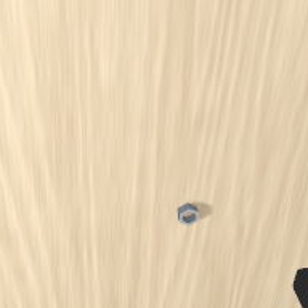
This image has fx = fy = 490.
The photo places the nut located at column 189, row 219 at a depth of 25.6 cm.
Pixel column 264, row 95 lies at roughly 22.6 cm from the camera.
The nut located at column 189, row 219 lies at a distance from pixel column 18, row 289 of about 10.4 cm.
